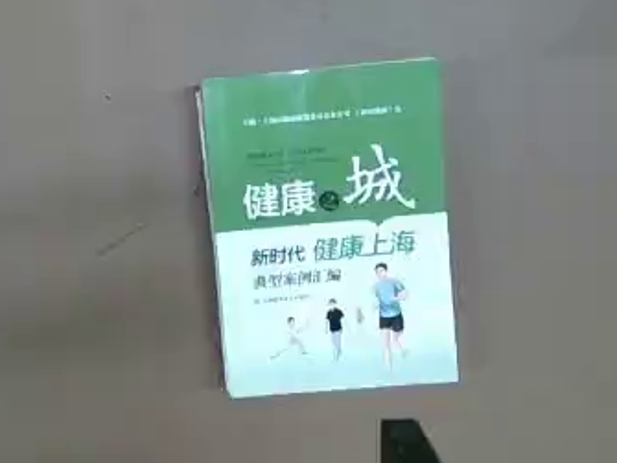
Is the book more than 30 cm in width?
Options: Yes | No
No
What is the depth value of the book?
Options: 26.5 cm | 103.1 cm | 52.3 cm
52.3 cm
